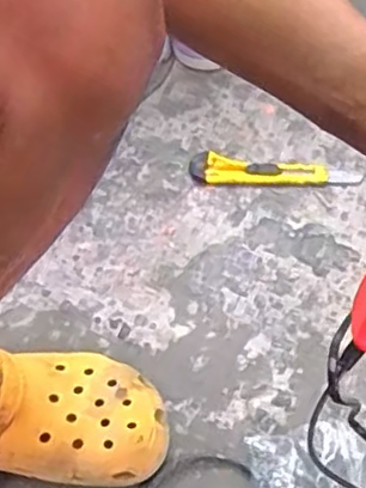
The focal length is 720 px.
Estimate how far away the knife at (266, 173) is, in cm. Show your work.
Opposite edges: (189, 173), (362, 175)
Physical size across the line of sight: about 18.2 cm
Size in pixels = sqrt((362 - 189)^2 + (175 - 173)^2) = 173 px
Distance = focal length * physical size / size in pixels = 720 * 18.2 / 173 = 75.7 cm
